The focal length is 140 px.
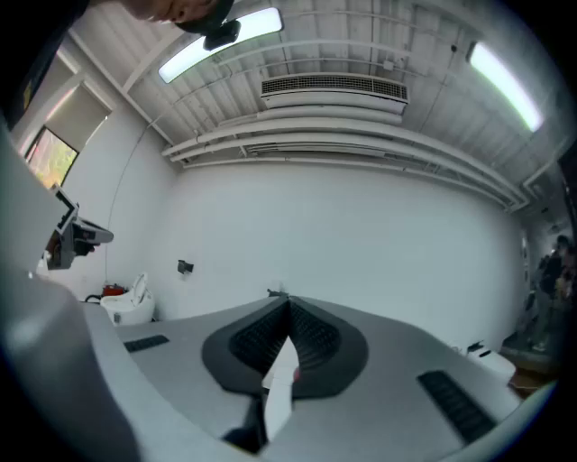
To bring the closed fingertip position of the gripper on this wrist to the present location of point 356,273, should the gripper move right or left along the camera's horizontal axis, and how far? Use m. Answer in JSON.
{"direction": "right", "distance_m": 0.547}

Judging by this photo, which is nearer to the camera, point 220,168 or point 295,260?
point 295,260

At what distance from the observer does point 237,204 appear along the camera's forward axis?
1422mm

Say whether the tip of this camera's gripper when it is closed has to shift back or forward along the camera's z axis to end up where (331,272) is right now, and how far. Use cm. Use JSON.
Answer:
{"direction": "forward", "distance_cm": 93.9}

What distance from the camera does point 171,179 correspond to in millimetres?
1787

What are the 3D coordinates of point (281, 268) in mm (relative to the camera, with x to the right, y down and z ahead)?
(-68, 351, 1127)

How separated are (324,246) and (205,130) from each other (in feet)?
7.03

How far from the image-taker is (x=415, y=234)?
991 mm

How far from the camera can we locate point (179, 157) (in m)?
1.55

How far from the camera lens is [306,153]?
1.47 m

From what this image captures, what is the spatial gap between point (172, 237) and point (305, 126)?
2.02m

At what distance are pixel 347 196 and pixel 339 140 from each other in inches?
20.59

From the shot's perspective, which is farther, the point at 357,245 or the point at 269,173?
the point at 269,173

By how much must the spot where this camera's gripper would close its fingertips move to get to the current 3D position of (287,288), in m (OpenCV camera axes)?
(-0.014, 0.452, 0.961)

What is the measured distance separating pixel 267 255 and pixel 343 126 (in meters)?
1.29

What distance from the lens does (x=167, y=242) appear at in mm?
1472

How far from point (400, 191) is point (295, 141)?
3.866 feet

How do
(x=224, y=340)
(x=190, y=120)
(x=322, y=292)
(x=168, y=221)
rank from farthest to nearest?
1. (x=168, y=221)
2. (x=190, y=120)
3. (x=322, y=292)
4. (x=224, y=340)

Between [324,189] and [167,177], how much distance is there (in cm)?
241.5

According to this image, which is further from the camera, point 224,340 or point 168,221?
point 168,221

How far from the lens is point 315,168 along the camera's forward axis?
1.39 m

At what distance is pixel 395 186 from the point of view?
116.7 centimetres

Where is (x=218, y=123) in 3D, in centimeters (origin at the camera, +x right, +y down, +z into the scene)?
(-91.5, -134.1, 137.8)

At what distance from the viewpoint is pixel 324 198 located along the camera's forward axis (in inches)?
49.67

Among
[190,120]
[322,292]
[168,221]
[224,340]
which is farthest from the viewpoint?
[168,221]

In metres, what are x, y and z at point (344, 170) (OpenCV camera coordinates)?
(0.582, -0.595, 1.319)

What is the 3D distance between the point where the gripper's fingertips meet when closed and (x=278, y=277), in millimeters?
1072
